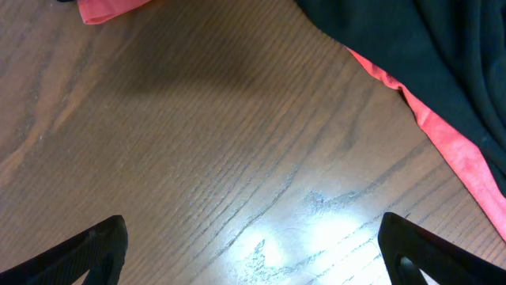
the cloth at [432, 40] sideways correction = 12.9cm to the right
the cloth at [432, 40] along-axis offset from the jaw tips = 12.3cm
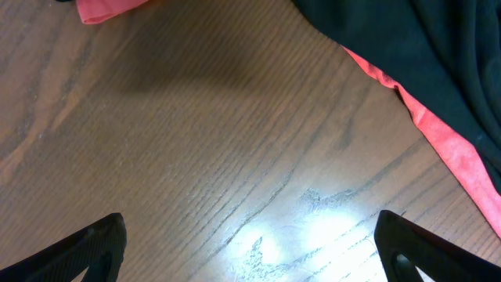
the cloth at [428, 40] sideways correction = 12.9cm to the right
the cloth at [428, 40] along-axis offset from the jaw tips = 12.3cm
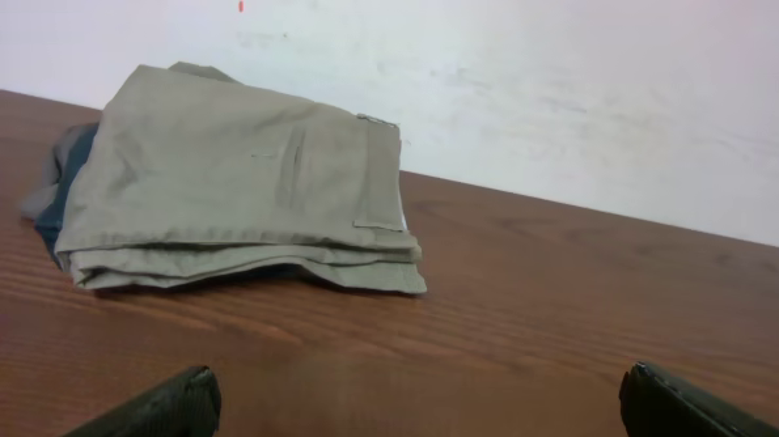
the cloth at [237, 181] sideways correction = 14.8cm to the left
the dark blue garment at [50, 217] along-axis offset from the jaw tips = 21.7cm
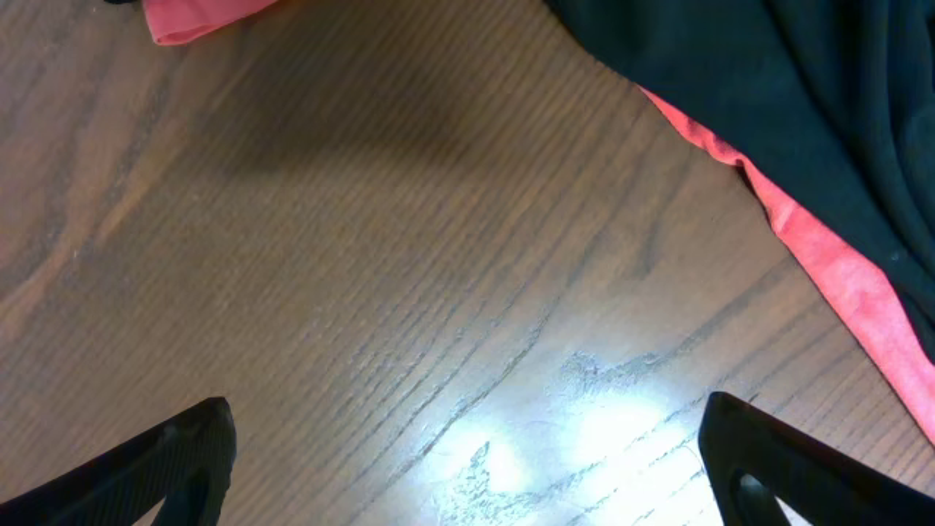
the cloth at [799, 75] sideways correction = 12.9cm to the right
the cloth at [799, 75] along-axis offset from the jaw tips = 12.3cm
